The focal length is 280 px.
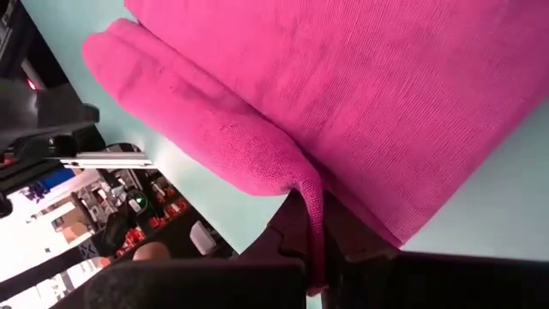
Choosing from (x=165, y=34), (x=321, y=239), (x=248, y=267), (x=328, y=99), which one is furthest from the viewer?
(x=165, y=34)

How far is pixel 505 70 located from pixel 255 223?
0.238 metres

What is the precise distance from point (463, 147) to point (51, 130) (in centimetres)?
26.9

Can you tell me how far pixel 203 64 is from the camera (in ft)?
0.507

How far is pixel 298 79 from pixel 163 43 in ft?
0.326

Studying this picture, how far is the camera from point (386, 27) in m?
0.102

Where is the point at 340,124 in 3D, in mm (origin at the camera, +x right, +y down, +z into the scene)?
(26, -13, 116)

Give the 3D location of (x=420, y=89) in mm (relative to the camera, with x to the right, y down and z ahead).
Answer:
(51, -23, 98)

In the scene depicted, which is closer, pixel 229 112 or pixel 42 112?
pixel 229 112

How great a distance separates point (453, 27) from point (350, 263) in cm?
8.4

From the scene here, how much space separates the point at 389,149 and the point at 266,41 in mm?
75

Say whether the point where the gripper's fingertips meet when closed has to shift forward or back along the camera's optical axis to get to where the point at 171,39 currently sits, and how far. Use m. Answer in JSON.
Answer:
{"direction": "forward", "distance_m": 0.056}

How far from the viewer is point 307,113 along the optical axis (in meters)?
0.123

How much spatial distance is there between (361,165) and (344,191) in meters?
0.015

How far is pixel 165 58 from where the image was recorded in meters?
0.165

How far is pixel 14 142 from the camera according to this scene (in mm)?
206

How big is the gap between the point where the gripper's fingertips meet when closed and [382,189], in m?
0.032

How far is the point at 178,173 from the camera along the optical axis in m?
0.381

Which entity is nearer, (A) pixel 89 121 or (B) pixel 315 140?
(B) pixel 315 140

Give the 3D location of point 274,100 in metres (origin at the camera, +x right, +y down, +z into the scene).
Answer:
(-0.002, -0.026, 0.132)

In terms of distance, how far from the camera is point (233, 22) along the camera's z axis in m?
0.141

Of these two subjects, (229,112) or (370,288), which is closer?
(370,288)

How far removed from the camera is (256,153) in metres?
0.114

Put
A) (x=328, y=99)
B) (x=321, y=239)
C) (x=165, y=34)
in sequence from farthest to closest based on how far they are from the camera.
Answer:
(x=165, y=34)
(x=328, y=99)
(x=321, y=239)

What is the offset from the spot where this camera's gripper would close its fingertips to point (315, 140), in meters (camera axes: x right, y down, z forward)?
(0.006, -0.025, 0.014)

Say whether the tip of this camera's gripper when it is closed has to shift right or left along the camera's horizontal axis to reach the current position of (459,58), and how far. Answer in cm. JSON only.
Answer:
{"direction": "right", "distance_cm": 5.0}

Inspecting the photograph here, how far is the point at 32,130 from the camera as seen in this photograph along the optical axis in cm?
20.9
